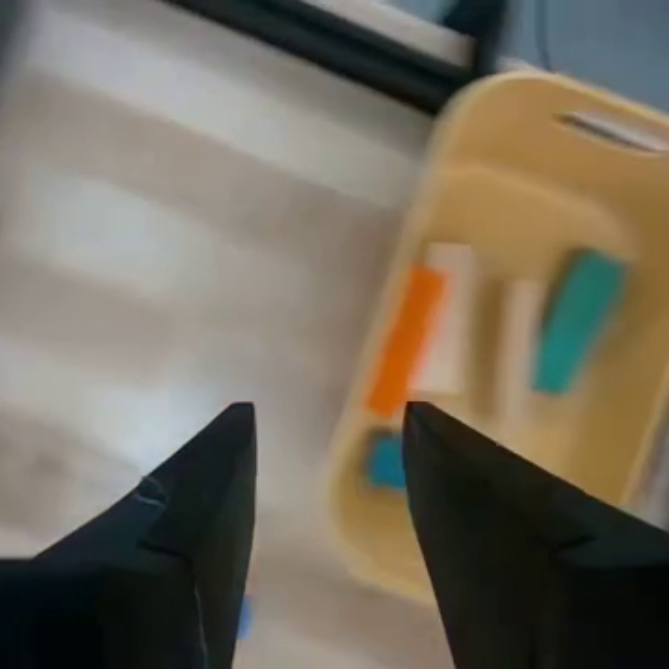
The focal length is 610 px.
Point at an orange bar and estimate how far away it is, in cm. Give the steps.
Position in the image: (426, 279)
Opposite edges: (381, 414), (432, 269)
Size in pixels = √((432 − 381)² + (414 − 269)²) = 154 px
Actual size ≈ 7.6 cm
Distance = focal length × actual size / size in pixels = 610 × 7.6 / 154 = 30.1 cm
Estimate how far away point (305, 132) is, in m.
0.30
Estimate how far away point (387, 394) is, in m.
0.30
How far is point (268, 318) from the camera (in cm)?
30.6
